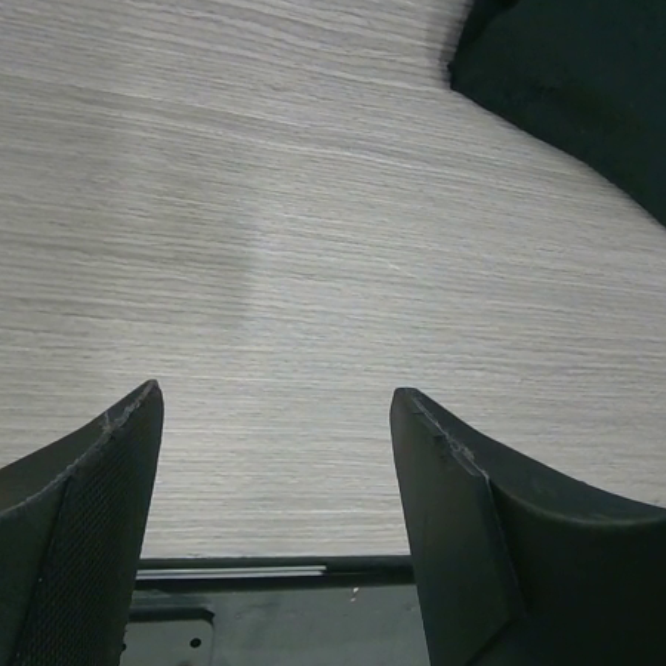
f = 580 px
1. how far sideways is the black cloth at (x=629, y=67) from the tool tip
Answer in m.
0.178 m to the right
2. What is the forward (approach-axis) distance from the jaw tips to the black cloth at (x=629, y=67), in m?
0.208 m
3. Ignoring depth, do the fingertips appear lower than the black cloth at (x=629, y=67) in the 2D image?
yes
